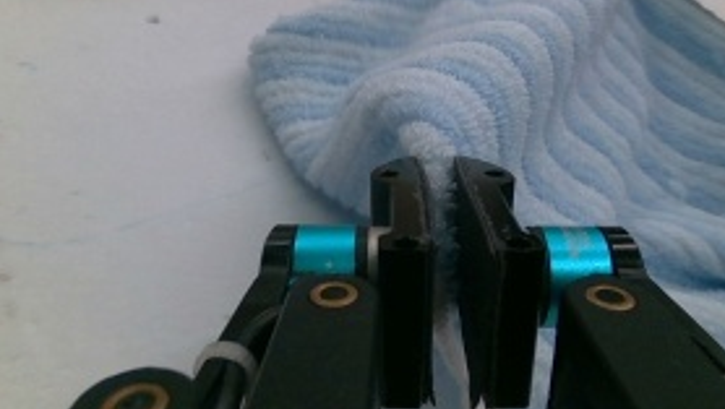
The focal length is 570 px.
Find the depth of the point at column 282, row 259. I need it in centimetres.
approximately 8.5 centimetres
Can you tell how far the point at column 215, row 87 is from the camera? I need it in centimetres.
approximately 22.1 centimetres
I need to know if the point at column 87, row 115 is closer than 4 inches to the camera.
no
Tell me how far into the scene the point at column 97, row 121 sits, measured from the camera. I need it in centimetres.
approximately 19.4 centimetres
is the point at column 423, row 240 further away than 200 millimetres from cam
no
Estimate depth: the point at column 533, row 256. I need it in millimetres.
approximately 78 millimetres
